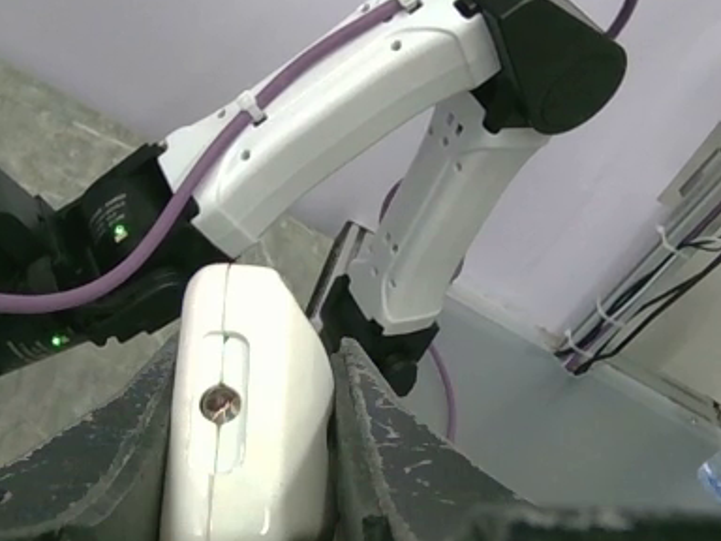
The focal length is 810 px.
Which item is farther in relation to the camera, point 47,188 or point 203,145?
point 47,188

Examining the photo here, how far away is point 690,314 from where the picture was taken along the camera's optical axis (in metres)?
1.061

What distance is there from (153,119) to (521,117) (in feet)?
1.851

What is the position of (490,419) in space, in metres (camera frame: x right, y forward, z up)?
(0.128, 0.820, -0.148)

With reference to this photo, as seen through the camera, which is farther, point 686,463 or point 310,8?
point 686,463

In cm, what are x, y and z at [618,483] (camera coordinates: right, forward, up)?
(26.0, 84.4, -21.6)

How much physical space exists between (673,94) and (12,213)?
663 mm

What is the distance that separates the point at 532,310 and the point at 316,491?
35.24 inches

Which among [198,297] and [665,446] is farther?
[665,446]

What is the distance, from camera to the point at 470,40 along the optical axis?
16.01 inches

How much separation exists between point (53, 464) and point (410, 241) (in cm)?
47.2

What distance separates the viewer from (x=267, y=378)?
0.101m

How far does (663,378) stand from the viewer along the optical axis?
3.406 feet

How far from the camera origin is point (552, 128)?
46.5 cm

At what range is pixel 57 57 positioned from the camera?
895 millimetres

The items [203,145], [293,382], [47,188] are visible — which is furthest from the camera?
[47,188]

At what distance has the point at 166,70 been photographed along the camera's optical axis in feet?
2.880

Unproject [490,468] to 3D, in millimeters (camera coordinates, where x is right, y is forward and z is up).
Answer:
(120, 769, -184)

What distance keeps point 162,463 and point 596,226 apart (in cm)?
85.3

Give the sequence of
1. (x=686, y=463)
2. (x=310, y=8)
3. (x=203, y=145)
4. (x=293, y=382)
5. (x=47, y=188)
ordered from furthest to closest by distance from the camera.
(x=686, y=463) > (x=310, y=8) > (x=47, y=188) > (x=203, y=145) > (x=293, y=382)

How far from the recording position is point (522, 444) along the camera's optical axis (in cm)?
81.8

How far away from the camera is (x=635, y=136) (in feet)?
2.760

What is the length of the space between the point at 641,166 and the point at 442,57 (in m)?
0.511
